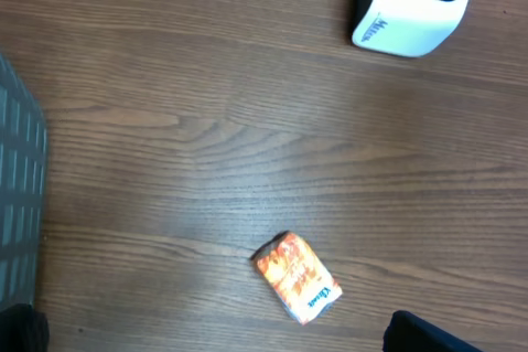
Guess the length of the small orange packet. Use meters. Leave out the unit.
0.082
what depth is the small orange packet at
Use meters. Leave out the unit.
0.336
What's the minimum gripper opening that fits around the small orange packet? Use meters. Leave out the unit.
0.051
